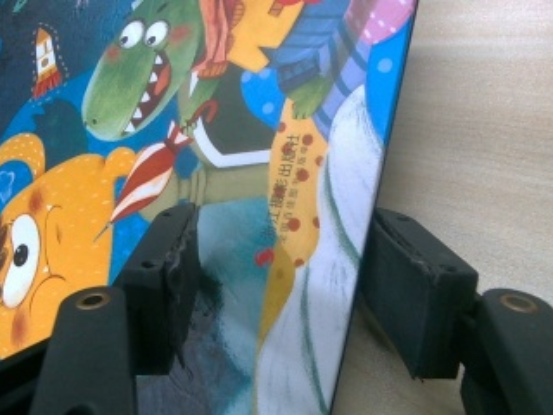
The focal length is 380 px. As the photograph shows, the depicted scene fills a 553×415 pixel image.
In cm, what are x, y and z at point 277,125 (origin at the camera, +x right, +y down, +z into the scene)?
(0.0, -2.2, 9.9)

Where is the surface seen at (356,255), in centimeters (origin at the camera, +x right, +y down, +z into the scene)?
(1.7, 1.0, 8.3)

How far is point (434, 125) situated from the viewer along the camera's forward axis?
0.146 metres

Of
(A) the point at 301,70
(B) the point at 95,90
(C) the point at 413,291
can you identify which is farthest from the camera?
(B) the point at 95,90

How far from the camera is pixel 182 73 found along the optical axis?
131 millimetres

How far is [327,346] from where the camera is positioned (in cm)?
8.0

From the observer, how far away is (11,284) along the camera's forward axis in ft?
0.480

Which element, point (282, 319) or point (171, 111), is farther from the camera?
point (171, 111)

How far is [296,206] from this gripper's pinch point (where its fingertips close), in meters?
0.024

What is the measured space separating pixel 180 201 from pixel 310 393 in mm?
62

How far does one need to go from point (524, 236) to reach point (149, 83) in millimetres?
137

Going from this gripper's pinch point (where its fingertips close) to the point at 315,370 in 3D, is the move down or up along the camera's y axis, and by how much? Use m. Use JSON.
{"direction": "down", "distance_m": 0.026}

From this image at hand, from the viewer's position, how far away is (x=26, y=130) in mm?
170

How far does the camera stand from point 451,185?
5.22 inches

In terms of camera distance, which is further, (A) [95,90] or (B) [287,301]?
(A) [95,90]

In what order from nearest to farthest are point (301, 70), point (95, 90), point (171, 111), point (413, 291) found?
point (413, 291)
point (301, 70)
point (171, 111)
point (95, 90)

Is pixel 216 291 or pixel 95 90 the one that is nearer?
pixel 216 291

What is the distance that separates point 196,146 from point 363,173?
53 millimetres

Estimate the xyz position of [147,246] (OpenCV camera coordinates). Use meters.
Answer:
(-0.027, 0.008, 0.077)

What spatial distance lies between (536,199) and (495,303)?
72 millimetres

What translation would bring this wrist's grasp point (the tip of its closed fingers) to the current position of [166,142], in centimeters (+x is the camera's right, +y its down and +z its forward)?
(-3.6, -3.0, 1.0)

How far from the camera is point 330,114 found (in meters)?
0.094

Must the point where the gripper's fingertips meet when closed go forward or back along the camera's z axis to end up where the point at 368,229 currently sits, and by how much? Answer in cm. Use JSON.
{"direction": "back", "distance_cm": 2.8}

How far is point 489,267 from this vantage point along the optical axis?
0.384 ft

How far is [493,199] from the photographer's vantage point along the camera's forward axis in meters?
0.126

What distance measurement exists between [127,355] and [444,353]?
0.191 feet
